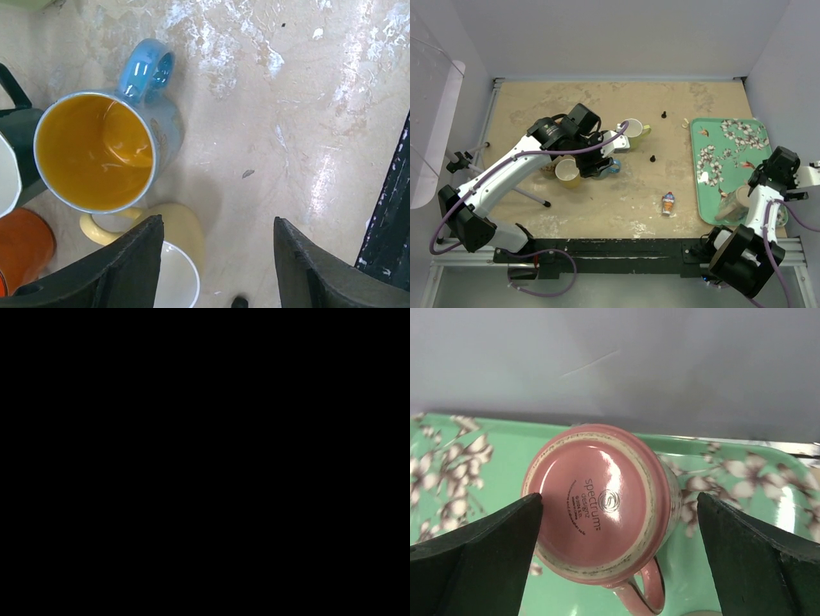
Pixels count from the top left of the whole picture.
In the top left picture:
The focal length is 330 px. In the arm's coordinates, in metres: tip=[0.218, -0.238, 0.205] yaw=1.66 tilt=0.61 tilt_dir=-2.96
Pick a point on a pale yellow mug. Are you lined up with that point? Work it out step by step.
Pale yellow mug: at (177, 275)
Where the gripper would land if lowered vertically: (237, 148)
Error right in the image ≈ -0.052 m
Error up in the image ≈ -0.114 m
Image right, in the arm's axes = (cos(yaw), sin(yaw)) = (cos(1.66), sin(1.66)) = (-0.089, 0.996)
Image up, in the arm's axes = (-sin(yaw), cos(yaw)) = (-0.996, -0.089)
Move = error right · image right + error up · image up = -0.052 · (-0.089, 0.996) + (-0.114) · (-0.996, -0.089) = (0.118, -0.042) m
Goal = tip + move = (0.218, -0.238) + (0.118, -0.042) = (0.336, -0.280) m
Distance to move = √(0.118² + (-0.042)²) = 0.125 m
Lined up (within 0.02 m)? 0.125 ≥ 0.02, so no
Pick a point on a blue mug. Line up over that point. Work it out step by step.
Blue mug: at (96, 151)
Where the gripper would land if lowered vertically: (237, 148)
Error right in the image ≈ -0.123 m
Error up in the image ≈ 0.003 m
Image right, in the arm's axes = (cos(yaw), sin(yaw)) = (cos(1.66), sin(1.66)) = (-0.089, 0.996)
Image up, in the arm's axes = (-sin(yaw), cos(yaw)) = (-0.996, -0.089)
Move = error right · image right + error up · image up = -0.123 · (-0.089, 0.996) + 0.003 · (-0.996, -0.089) = (0.008, -0.123) m
Goal = tip + move = (0.218, -0.238) + (0.008, -0.123) = (0.226, -0.361) m
Distance to move = √(0.008² + (-0.123)²) = 0.123 m
Lined up before moving (within 0.02 m)? 0.123 ≥ 0.02, so no
